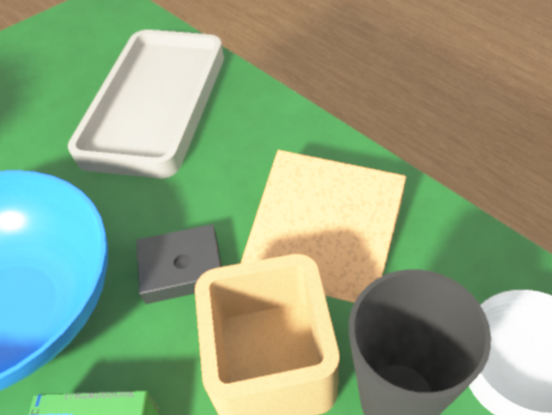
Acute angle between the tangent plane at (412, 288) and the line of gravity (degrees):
6
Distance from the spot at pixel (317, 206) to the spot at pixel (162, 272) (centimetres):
13
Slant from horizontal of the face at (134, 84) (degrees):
0
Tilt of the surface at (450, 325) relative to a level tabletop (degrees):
84
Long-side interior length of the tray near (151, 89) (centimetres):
18
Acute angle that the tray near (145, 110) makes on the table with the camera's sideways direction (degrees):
79
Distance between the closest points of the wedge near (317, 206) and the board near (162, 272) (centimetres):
1
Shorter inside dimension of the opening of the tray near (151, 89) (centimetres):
9
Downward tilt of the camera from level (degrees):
51
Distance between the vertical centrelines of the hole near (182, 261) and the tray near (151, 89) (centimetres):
21
